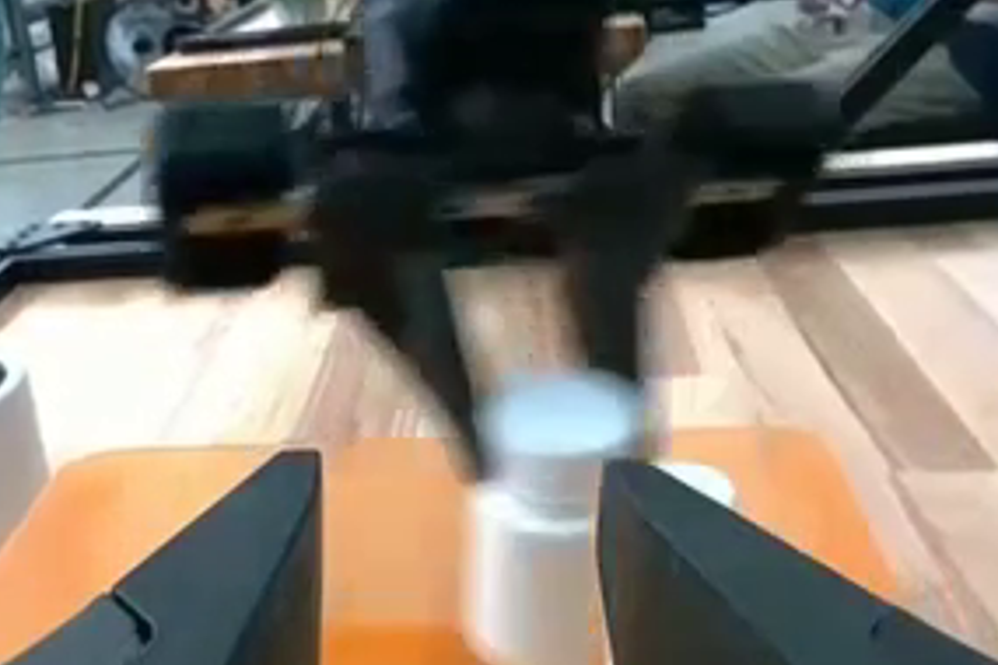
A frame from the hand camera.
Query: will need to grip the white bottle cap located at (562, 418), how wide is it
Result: 3.7 centimeters
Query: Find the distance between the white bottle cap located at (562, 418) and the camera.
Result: 27.5 centimeters
